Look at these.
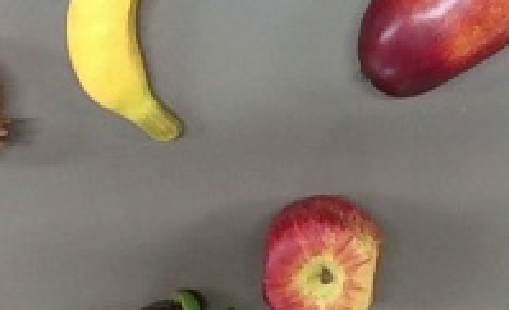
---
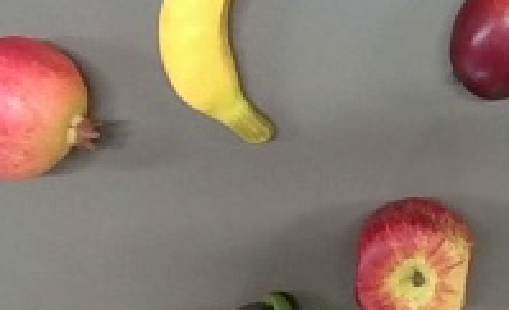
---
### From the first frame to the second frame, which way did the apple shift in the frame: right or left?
right

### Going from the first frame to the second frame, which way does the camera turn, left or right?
left

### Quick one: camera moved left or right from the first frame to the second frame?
left

